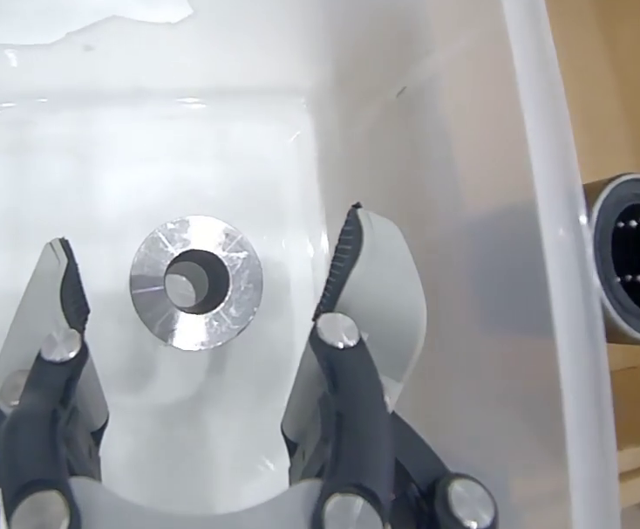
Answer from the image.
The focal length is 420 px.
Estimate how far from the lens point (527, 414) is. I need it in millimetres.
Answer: 106
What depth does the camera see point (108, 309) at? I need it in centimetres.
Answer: 15.0
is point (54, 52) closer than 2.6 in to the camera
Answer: no
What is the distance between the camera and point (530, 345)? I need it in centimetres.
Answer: 10.3
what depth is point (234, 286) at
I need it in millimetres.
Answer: 114
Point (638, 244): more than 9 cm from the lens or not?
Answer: yes
